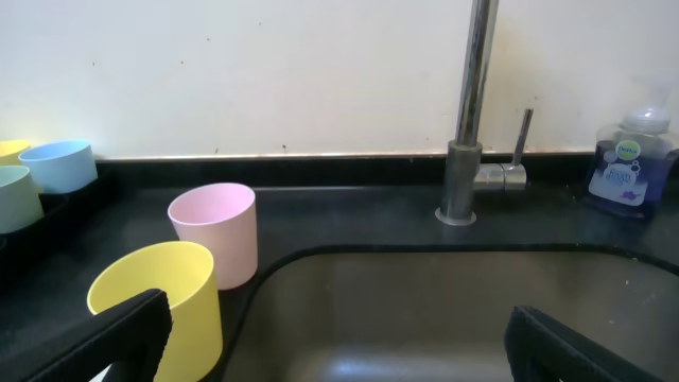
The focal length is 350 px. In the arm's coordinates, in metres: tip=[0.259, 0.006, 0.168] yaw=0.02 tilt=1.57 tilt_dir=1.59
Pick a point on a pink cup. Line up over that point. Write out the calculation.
Pink cup: at (210, 212)
Spot straight below the gripper: below the picture
Gap right in the picture ≈ -0.135 m
Gap up in the picture ≈ 0.219 m
Picture right, in the arm's axes = (cos(yaw), sin(yaw)) = (cos(0.02), sin(0.02)) = (1.000, 0.020)
Picture up, in the arm's axes = (-sin(yaw), cos(yaw)) = (-0.020, 1.000)
Move = gap right × picture right + gap up × picture up = -0.135 × (1.000, 0.020) + 0.219 × (-0.020, 1.000) = (-0.139, 0.216) m
Goal = tip + move = (0.259, 0.006) + (-0.139, 0.216) = (0.120, 0.222) m
Length of the move = √((-0.139)² + 0.216²) = 0.257 m
Lined up already (within 0.02 m)? 0.257 ≥ 0.02, so no
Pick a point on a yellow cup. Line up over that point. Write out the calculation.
Yellow cup: at (171, 265)
Spot straight below the gripper: below the picture
Gap right in the picture ≈ -0.137 m
Gap up in the picture ≈ 0.138 m
Picture right, in the arm's axes = (cos(yaw), sin(yaw)) = (cos(0.02), sin(0.02)) = (1.000, 0.020)
Picture up, in the arm's axes = (-sin(yaw), cos(yaw)) = (-0.020, 1.000)
Move = gap right × picture right + gap up × picture up = -0.137 × (1.000, 0.020) + 0.138 × (-0.020, 1.000) = (-0.140, 0.135) m
Goal = tip + move = (0.259, 0.006) + (-0.140, 0.135) = (0.119, 0.141) m
Length of the move = √((-0.140)² + 0.135²) = 0.194 m
Lined up already (within 0.02 m)? 0.194 ≥ 0.02, so no
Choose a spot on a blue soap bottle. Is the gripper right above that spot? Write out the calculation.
Blue soap bottle: at (638, 144)
Spot straight below the gripper: below the picture
Gap right in the picture ≈ 0.319 m
Gap up in the picture ≈ 0.293 m
Picture right, in the arm's axes = (cos(yaw), sin(yaw)) = (cos(0.02), sin(0.02)) = (1.000, 0.020)
Picture up, in the arm's axes = (-sin(yaw), cos(yaw)) = (-0.020, 1.000)
Move = gap right × picture right + gap up × picture up = 0.319 × (1.000, 0.020) + 0.293 × (-0.020, 1.000) = (0.313, 0.299) m
Goal = tip + move = (0.259, 0.006) + (0.313, 0.299) = (0.572, 0.305) m
Length of the move = √(0.313² + 0.299²) = 0.433 m
Lined up (within 0.02 m)? 0.433 ≥ 0.02, so no
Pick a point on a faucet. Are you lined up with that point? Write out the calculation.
Faucet: at (470, 175)
Spot straight below the gripper: below the picture
Gap right in the picture ≈ 0.131 m
Gap up in the picture ≈ 0.269 m
Picture right, in the arm's axes = (cos(yaw), sin(yaw)) = (cos(0.02), sin(0.02)) = (1.000, 0.020)
Picture up, in the arm's axes = (-sin(yaw), cos(yaw)) = (-0.020, 1.000)
Move = gap right × picture right + gap up × picture up = 0.131 × (1.000, 0.020) + 0.269 × (-0.020, 1.000) = (0.126, 0.272) m
Goal = tip + move = (0.259, 0.006) + (0.126, 0.272) = (0.385, 0.278) m
Length of the move = √(0.126² + 0.272²) = 0.300 m
Lined up (within 0.02 m)? 0.300 ≥ 0.02, so no
